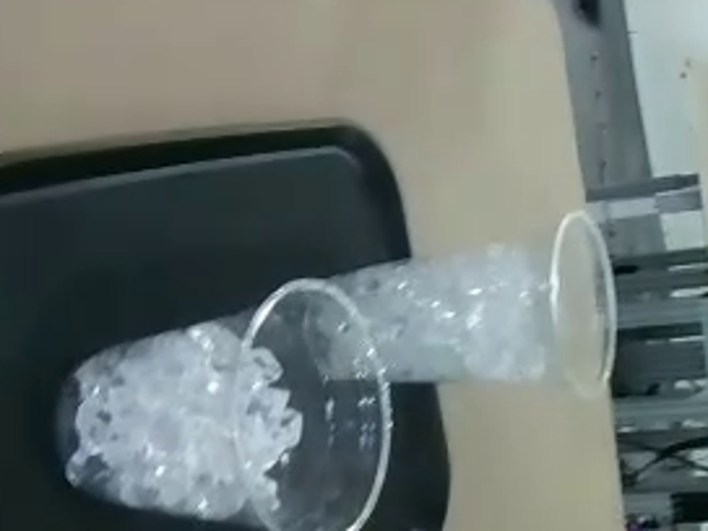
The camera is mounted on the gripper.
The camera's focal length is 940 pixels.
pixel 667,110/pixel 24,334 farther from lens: pixel 667,110
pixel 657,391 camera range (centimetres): 272.8
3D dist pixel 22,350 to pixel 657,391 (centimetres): 262.2
